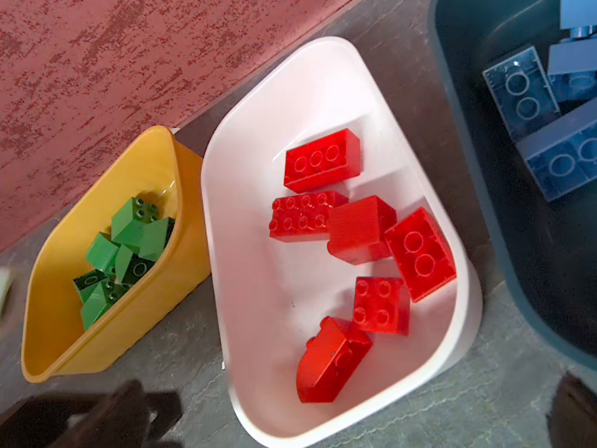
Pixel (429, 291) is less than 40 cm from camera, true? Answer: yes
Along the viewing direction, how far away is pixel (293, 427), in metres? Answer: Around 0.250 m.
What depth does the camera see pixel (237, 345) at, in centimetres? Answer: The camera is 28.3 cm from pixel (237, 345).
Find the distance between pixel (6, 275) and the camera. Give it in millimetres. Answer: About 214 mm from the camera.
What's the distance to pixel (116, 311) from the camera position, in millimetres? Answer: Approximately 379 mm.
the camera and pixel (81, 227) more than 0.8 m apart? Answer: no
